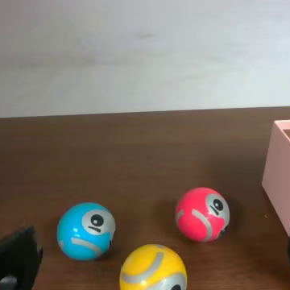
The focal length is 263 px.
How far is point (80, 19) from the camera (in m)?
0.523
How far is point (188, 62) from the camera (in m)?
0.568
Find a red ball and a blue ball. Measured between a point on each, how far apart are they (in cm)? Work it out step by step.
Red ball: at (204, 215), depth: about 26.7 cm
Blue ball: at (86, 230), depth: about 25.0 cm
Gap across the image: about 11.6 cm
Depth gap = 26.7 - 25.0 = 1.7 cm
Straight-line distance = sqrt(gap across the image^2 + depth gap^2) = sqrt(11.6^2 + 1.7^2) = 11.7 cm
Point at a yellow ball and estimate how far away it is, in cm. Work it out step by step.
Position in the image: (154, 270)
Edges: (122, 267), (184, 267)
Apparent size = 184 - 122 = 62 px
Real size: about 5.3 cm
Depth = focal length * real size / apparent size = 263 * 5.3 / 62 = 22.5 cm
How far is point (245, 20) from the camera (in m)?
0.528
